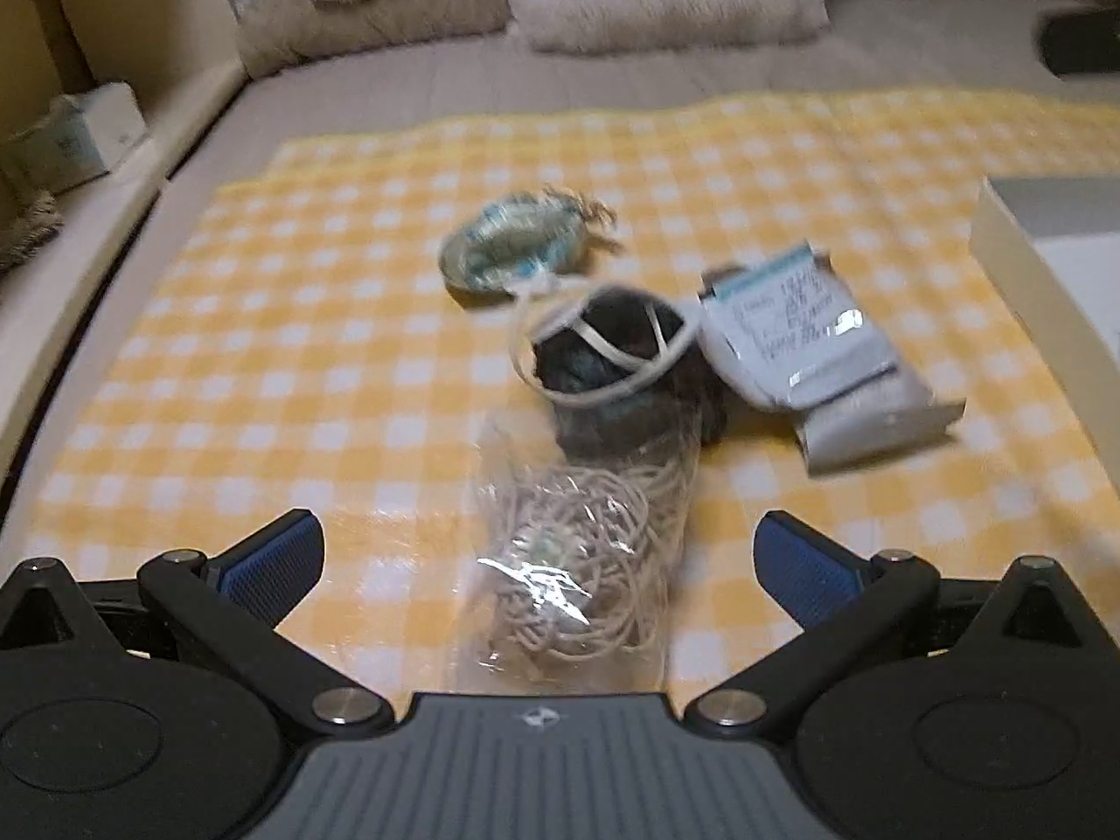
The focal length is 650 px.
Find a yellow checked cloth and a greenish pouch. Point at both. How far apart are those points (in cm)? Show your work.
Yellow checked cloth: pixel (331, 356), depth ≈ 34.8 cm
Greenish pouch: pixel (515, 246), depth ≈ 35.6 cm
Offset across the image ≈ 11.8 cm
Depth offset = 35.6 - 34.8 = 0.8 cm
Straight-line distance = √(offset across the image² + depth offset²) = √(11.8² + 0.8²) = 11.8 cm
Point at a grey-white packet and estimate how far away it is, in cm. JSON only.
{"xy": [803, 338], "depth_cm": 29.1}
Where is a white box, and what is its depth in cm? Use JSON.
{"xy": [1066, 373], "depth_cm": 25.6}
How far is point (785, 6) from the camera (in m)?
0.57
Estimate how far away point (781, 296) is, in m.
0.31
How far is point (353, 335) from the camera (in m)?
0.36
